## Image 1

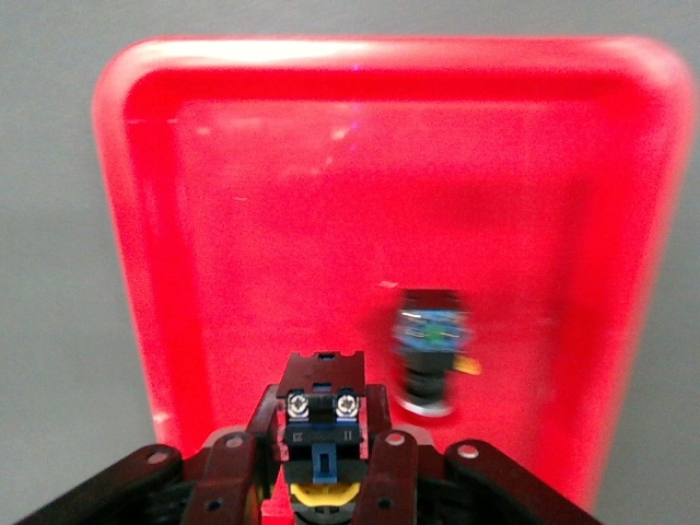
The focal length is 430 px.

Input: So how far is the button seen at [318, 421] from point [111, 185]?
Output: Between the button seen at [318, 421] and point [111, 185], the distance is 15.8 centimeters.
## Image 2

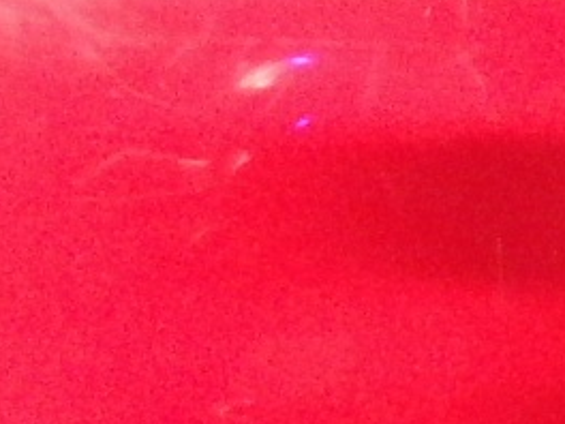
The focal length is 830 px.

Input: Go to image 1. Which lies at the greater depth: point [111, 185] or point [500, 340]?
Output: For point [111, 185] versus point [500, 340], the deeper object is point [500, 340].
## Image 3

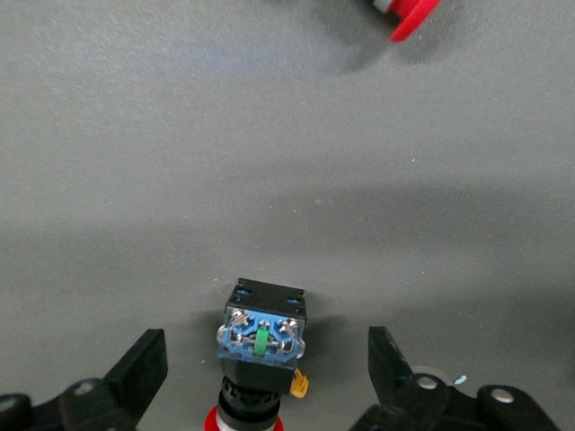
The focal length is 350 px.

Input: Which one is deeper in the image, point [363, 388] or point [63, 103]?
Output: Of point [63, 103] and point [363, 388], the one farther from the camera is point [363, 388].
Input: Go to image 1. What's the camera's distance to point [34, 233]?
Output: The distance between the lens and point [34, 233] is 23.8 centimeters.
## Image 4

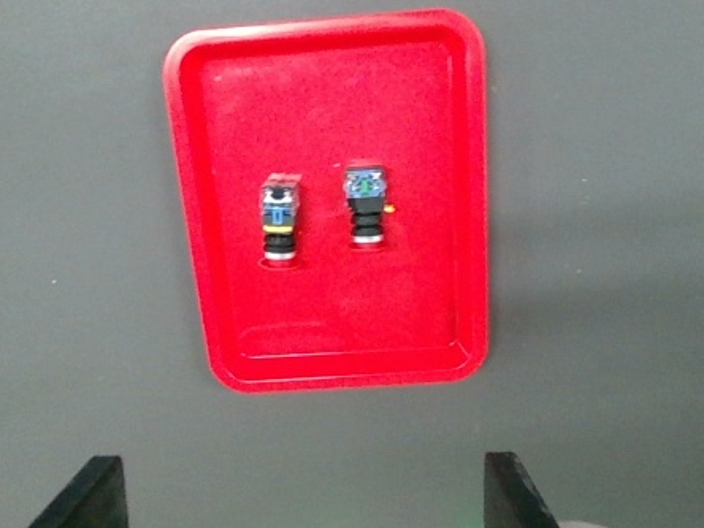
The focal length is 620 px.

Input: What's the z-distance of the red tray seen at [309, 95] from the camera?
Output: From the lens, the red tray seen at [309, 95] is about 53.7 centimeters away.
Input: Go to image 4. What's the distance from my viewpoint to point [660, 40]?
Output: Point [660, 40] lies at roughly 51.9 centimeters from the camera.
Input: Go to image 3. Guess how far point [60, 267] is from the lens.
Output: The camera sees point [60, 267] at a depth of 16.9 centimeters.
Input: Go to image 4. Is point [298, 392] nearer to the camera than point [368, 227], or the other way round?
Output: From the camera's viewpoint, the closer of point [368, 227] and point [298, 392] is point [368, 227].
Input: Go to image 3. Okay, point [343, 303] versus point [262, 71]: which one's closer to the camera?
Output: Between point [343, 303] and point [262, 71], the lens is nearest to point [262, 71].
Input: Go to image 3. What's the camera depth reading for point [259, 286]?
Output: The distance from the camera to point [259, 286] is 16.5 centimeters.
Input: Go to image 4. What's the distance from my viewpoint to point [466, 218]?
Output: Point [466, 218] has a depth from the camera of 55.5 centimeters.
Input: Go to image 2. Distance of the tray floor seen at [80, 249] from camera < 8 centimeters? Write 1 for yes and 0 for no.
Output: 0
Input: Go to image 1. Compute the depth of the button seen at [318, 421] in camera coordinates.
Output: The z-distance from the camera to the button seen at [318, 421] is 12.1 centimeters.
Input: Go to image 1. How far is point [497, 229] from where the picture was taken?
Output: The estimated depth of point [497, 229] from the camera is 22.9 centimeters.
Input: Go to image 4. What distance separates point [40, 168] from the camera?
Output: The depth of point [40, 168] is 56.1 centimeters.
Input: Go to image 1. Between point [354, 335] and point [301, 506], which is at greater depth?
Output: Given point [354, 335] and point [301, 506], the farther one from the lens is point [354, 335].
